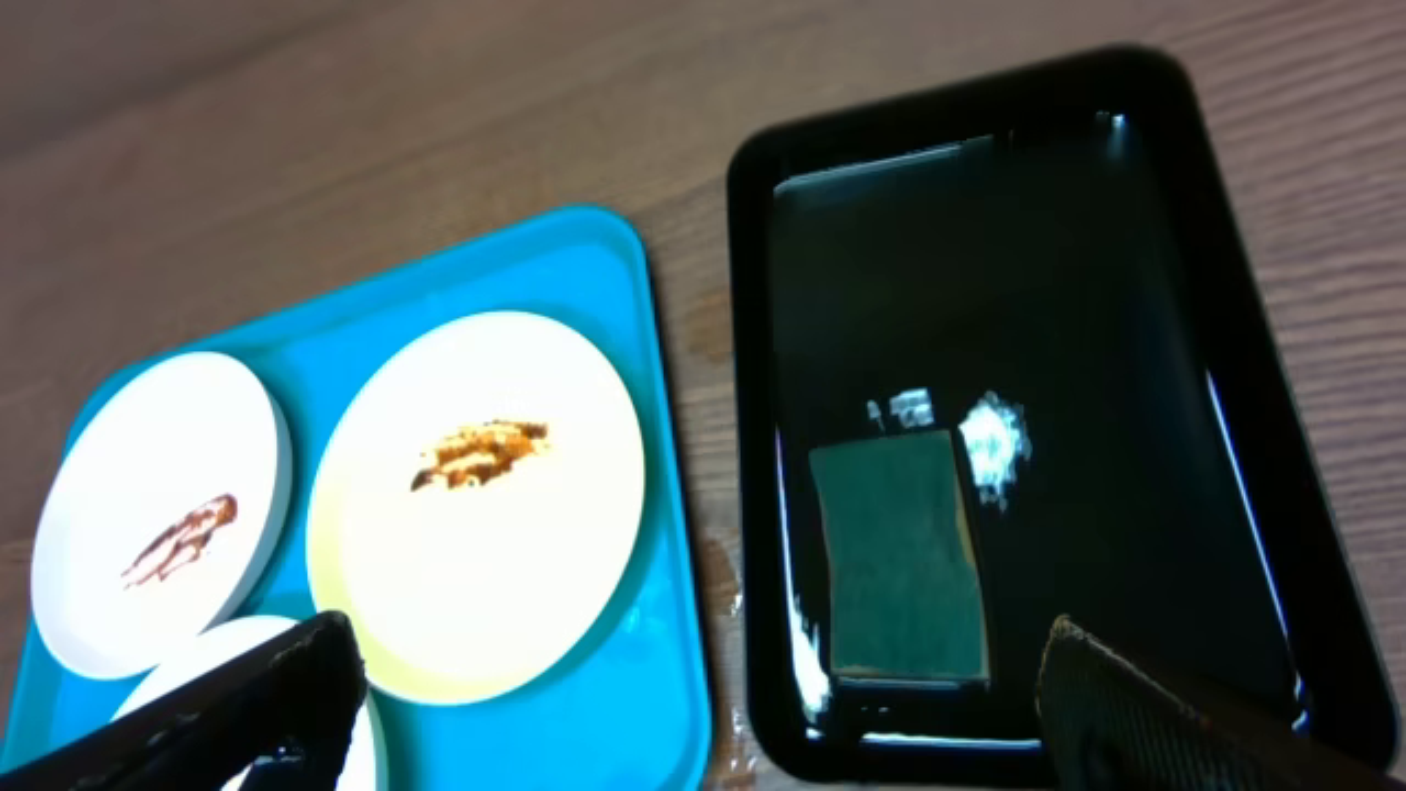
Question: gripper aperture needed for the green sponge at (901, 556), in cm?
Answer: about 5.6 centimeters

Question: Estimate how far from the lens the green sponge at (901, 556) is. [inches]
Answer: about 11.0 inches

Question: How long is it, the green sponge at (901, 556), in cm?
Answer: about 9.5 centimeters

